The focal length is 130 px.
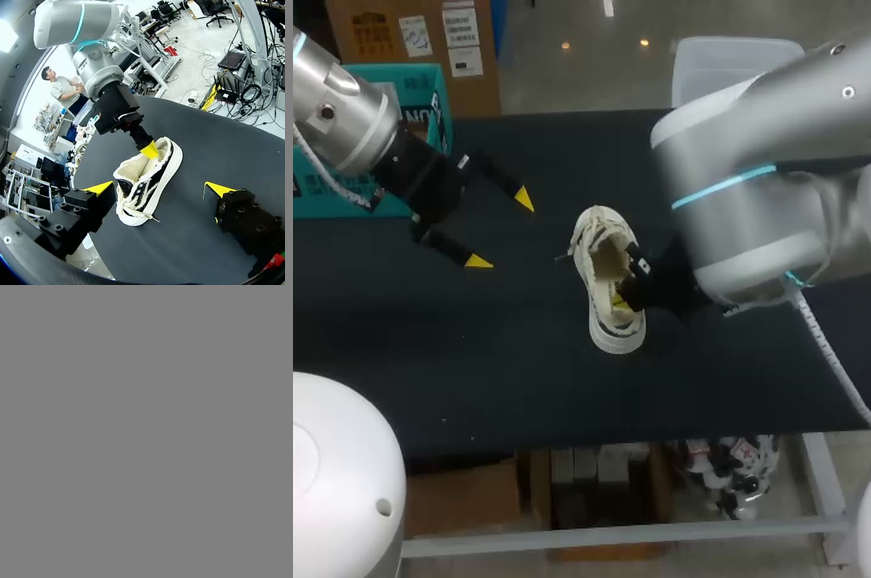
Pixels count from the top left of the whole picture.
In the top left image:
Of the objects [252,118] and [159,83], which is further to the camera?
[159,83]

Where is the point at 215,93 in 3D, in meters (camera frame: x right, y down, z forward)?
(0.711, -0.492, 1.036)

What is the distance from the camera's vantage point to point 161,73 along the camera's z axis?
62.98 inches

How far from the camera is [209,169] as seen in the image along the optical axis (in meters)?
0.245

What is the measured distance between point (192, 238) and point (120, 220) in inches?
9.83

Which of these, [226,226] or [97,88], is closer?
[226,226]

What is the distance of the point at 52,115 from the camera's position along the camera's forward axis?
3.444 meters

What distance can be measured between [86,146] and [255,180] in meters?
1.395

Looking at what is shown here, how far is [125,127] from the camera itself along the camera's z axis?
263mm

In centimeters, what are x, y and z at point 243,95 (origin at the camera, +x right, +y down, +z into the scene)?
(84.7, -40.5, 77.6)

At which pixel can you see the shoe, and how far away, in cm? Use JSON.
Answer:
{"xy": [147, 178], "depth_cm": 24.3}

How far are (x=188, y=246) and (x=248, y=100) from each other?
1085mm

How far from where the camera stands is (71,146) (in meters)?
3.432

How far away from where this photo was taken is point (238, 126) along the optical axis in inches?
8.91

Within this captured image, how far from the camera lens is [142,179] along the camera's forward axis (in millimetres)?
243

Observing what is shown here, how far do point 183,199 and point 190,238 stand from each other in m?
0.100

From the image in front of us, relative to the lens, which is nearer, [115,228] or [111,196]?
[111,196]

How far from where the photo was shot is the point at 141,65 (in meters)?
1.856
